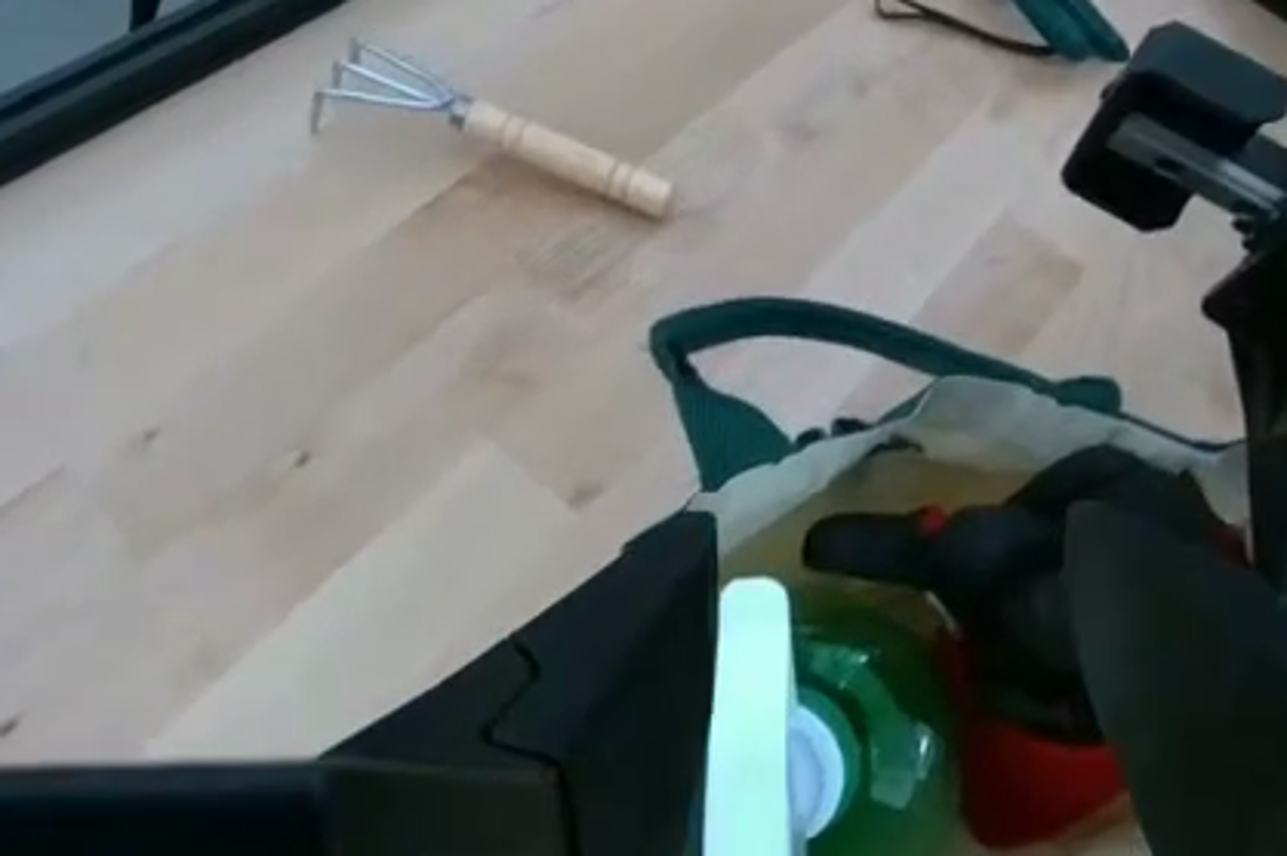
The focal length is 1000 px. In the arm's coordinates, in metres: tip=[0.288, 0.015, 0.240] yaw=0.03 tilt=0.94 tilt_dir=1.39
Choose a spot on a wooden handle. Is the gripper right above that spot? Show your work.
Wooden handle: pixel (543, 146)
Where the gripper would land: (739, 699)
Gap right in the image ≈ -0.058 m
Gap up in the image ≈ 0.264 m
Image right, in the arm's axes = (cos(yaw), sin(yaw)) = (cos(0.03), sin(0.03)) = (1.000, 0.030)
Image up, in the arm's axes = (-sin(yaw), cos(yaw)) = (-0.030, 1.000)
Move = gap right * image right + gap up * image up = -0.058 * (1.000, 0.030) + 0.264 * (-0.030, 1.000) = (-0.066, 0.262) m
New position = tip + move = (0.288, 0.015) + (-0.066, 0.262) = (0.222, 0.277) m
Length of the move = sqrt((-0.066)^2 + 0.262^2) = 0.270 m
Lined up (within 0.02 m)? 0.270 >= 0.02, so no
